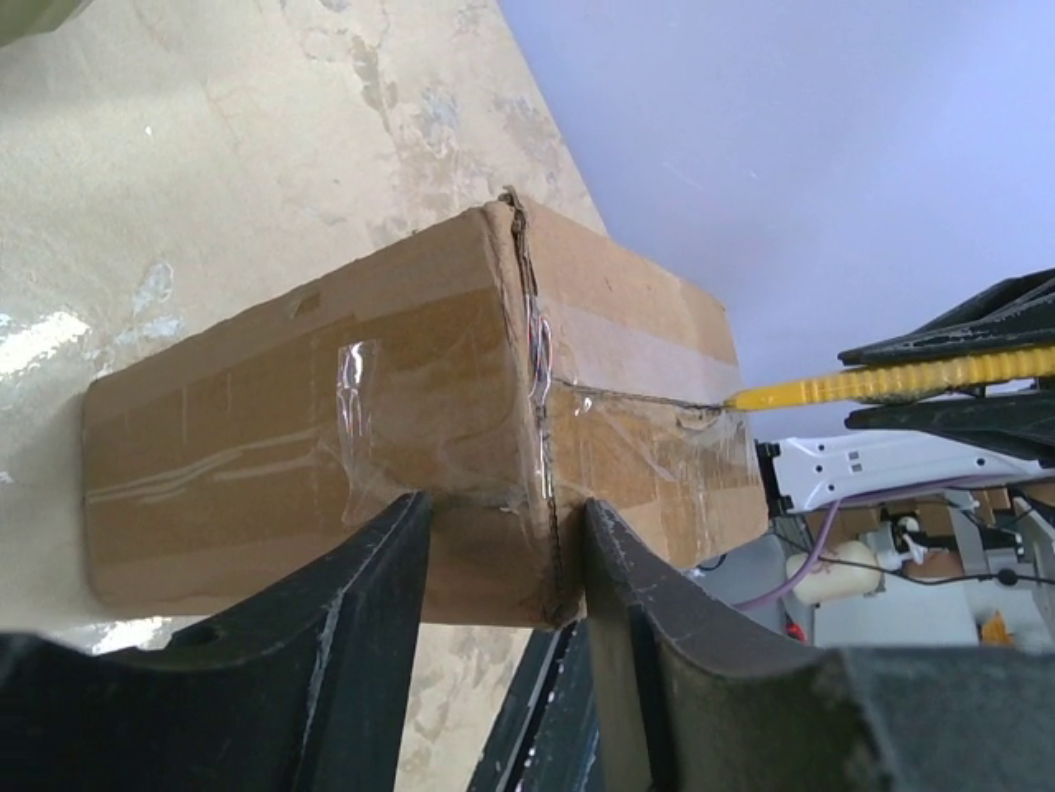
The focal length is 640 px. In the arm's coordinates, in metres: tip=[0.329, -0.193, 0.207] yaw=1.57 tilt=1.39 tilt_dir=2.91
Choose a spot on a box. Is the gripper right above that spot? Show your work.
Box: pixel (503, 363)
Going straight down, the gripper lands at: (502, 507)
Offset right in the image ≈ -0.015 m
Offset up in the image ≈ 0.027 m
Image right, in the arm's axes = (cos(yaw), sin(yaw)) = (cos(1.57), sin(1.57)) = (0.001, 1.000)
Image up, in the arm's axes = (-sin(yaw), cos(yaw)) = (-1.000, 0.001)
Move = offset right · image right + offset up · image up = -0.015 · (0.001, 1.000) + 0.027 · (-1.000, 0.001) = (-0.027, -0.015) m
Goal = tip + move = (0.329, -0.193) + (-0.027, -0.015) = (0.302, -0.208) m
Distance to move = √((-0.027)² + (-0.015)²) = 0.031 m
Lined up (within 0.02 m)? 0.031 ≥ 0.02, so no
